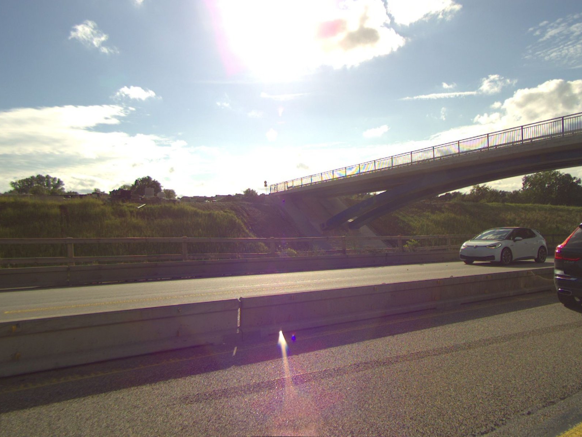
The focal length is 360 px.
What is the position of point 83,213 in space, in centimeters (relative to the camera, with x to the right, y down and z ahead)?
(-2365, -51, 4043)

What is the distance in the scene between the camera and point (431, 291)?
6401mm

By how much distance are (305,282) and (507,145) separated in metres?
24.6

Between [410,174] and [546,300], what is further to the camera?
[410,174]

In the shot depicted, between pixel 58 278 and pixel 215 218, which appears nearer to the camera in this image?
pixel 58 278

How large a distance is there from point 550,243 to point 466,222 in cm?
7122

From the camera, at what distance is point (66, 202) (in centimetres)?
4168

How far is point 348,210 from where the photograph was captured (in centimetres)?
4663

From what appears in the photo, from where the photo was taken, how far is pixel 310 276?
34.1 ft

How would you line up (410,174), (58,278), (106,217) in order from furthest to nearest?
(106,217) > (410,174) > (58,278)

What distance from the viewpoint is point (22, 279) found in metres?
8.99

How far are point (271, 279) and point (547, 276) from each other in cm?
599

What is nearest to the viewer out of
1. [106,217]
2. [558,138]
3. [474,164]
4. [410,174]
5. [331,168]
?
[558,138]

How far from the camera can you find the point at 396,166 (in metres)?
35.8

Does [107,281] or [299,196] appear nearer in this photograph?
[107,281]

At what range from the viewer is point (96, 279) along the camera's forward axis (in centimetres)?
995

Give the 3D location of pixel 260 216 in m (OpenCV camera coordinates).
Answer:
(-4.32, -0.25, 51.33)

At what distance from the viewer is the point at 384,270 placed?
37.8 feet

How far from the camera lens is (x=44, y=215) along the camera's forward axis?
3865 centimetres

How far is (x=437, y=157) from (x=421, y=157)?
9.77 ft

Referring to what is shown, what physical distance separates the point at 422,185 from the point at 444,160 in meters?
7.73

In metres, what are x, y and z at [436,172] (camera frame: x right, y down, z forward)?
(14.07, -4.30, 34.99)

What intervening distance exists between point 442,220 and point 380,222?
15.6 m
